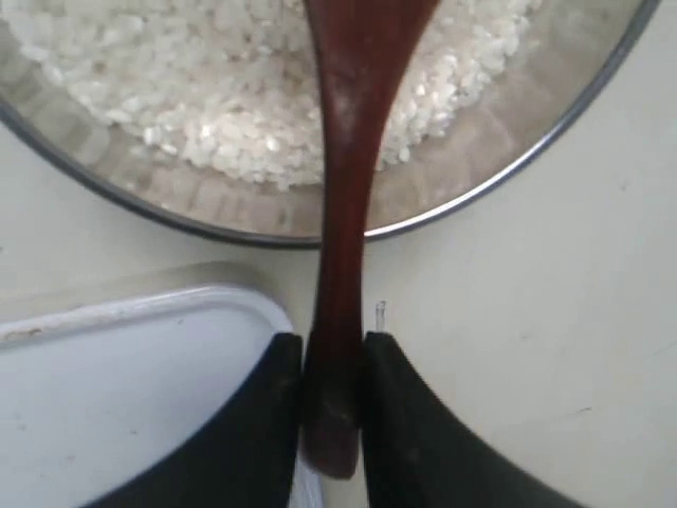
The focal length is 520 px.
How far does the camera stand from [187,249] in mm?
186

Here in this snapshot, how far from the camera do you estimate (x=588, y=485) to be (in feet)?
1.117

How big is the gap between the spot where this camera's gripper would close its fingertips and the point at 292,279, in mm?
86

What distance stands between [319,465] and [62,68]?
9.8 centimetres

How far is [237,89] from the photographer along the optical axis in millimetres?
120

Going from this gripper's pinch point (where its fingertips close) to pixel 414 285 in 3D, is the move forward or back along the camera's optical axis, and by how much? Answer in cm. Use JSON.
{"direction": "forward", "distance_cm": 9.9}

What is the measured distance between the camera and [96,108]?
0.362ft

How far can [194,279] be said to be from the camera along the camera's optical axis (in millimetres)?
192

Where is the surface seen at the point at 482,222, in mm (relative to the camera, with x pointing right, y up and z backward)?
(59, 4, -210)

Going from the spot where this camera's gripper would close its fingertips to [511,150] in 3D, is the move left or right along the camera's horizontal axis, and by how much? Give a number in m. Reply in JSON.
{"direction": "right", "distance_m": 0.041}

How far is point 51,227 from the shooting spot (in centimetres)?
17.0

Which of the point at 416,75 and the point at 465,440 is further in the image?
the point at 416,75

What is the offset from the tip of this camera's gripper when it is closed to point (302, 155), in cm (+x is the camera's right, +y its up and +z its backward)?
(-0.8, 5.1, -0.7)

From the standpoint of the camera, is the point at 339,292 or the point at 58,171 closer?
the point at 339,292

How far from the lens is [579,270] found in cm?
23.7

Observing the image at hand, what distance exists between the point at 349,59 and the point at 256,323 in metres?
0.145

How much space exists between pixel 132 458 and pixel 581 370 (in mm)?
224

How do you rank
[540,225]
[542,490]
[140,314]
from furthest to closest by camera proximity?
[540,225] > [140,314] > [542,490]

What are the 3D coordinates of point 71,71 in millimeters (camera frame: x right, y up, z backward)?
(-53, 32, -104)

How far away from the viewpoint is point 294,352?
10.3cm

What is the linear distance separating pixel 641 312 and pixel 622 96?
0.400 feet

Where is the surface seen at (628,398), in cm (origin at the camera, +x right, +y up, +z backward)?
(16.5, -9.4, -29.9)

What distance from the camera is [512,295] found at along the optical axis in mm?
236

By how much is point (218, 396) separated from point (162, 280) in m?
0.065

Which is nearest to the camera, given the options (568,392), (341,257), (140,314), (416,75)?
(341,257)

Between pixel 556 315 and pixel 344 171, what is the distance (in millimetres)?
195

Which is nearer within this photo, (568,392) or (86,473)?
(86,473)
